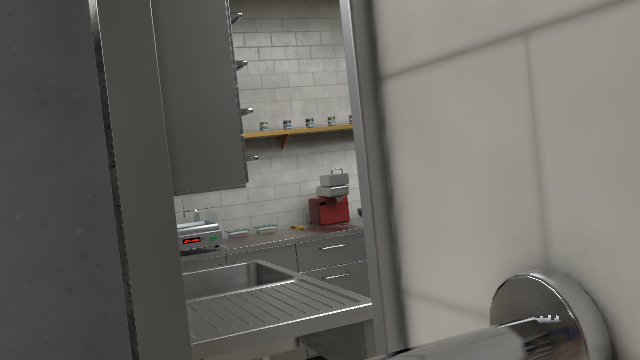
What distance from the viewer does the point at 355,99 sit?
0.288 meters

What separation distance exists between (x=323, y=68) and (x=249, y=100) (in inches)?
25.11

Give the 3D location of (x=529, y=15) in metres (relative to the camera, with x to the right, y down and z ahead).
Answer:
(0.067, -0.053, 0.195)

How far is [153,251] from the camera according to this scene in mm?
1402

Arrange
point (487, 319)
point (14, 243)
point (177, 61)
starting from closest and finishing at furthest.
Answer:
1. point (487, 319)
2. point (14, 243)
3. point (177, 61)

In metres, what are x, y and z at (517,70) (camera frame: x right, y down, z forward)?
(0.066, -0.037, 0.202)

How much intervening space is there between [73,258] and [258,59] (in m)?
3.123

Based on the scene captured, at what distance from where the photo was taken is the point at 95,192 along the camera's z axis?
141.1 centimetres

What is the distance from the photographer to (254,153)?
4.313 m

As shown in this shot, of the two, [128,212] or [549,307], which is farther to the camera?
[128,212]

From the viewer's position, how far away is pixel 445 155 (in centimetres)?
24.4

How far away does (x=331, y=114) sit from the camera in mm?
4560

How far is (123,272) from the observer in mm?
1615

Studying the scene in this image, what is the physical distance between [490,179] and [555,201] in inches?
1.23

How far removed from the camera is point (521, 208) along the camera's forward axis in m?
0.208

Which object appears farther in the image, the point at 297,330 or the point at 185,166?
the point at 297,330

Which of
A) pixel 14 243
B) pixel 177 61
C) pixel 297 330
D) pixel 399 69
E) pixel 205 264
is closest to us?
pixel 399 69

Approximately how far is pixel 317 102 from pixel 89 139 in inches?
125.50

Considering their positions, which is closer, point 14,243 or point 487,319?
point 487,319

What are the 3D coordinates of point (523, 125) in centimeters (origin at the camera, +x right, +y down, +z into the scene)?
(6.8, -1.8, 20.3)

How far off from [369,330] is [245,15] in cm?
299.4

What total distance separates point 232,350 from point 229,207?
2.588 m

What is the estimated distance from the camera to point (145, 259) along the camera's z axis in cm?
139.4
